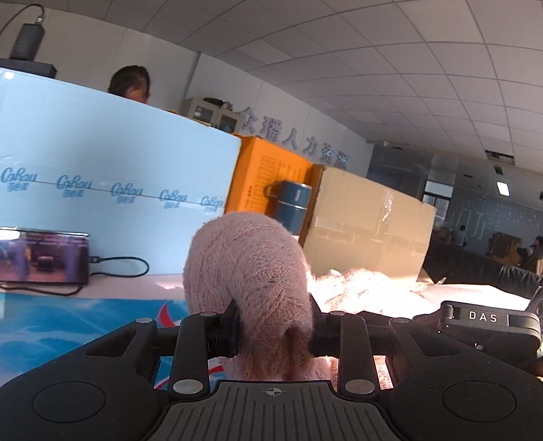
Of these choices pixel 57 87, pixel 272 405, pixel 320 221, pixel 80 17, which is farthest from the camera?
pixel 80 17

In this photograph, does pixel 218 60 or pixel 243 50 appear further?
pixel 218 60

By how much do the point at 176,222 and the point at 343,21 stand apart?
9.082 ft

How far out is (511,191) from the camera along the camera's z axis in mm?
4575

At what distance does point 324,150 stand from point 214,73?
2.689 m

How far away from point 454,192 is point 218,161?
21.400 ft

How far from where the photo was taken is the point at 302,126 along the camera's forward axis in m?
5.253

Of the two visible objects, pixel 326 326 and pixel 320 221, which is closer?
pixel 326 326

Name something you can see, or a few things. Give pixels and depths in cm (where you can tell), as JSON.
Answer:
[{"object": "phone", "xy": [37, 260], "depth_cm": 30.9}, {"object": "orange box", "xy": [266, 179], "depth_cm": 61.6}, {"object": "blue vacuum bottle", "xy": [289, 206], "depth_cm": 60.0}, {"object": "pink knit sweater", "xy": [249, 274]}, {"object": "brown cardboard box", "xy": [367, 231], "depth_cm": 72.4}, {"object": "pale blue box", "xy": [97, 163], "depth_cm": 37.2}]

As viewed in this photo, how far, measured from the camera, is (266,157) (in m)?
0.602

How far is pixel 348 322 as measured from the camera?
0.094 meters

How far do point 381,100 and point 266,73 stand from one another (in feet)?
6.010

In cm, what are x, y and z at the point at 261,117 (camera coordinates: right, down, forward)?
(-16.7, -171.9, 471.1)

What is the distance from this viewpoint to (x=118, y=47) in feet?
10.180

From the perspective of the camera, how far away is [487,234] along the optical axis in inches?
192.26

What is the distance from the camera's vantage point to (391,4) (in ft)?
5.851

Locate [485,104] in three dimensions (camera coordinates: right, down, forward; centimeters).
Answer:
(257.9, -142.9, 264.5)

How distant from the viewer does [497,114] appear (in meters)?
2.694
